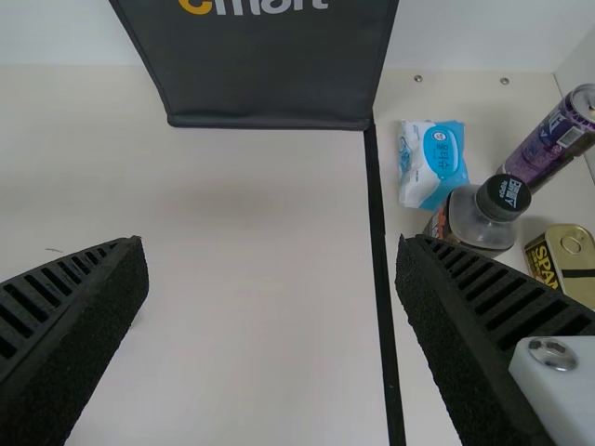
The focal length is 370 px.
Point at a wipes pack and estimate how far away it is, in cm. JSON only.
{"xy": [432, 166], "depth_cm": 45.7}
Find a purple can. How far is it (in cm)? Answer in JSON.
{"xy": [564, 135], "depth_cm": 39.5}
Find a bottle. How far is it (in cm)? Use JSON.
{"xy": [476, 217], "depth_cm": 33.5}
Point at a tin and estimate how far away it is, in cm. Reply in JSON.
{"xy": [561, 255], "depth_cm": 42.0}
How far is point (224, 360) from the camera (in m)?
0.407
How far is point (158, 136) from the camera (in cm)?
53.7
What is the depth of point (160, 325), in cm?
42.2
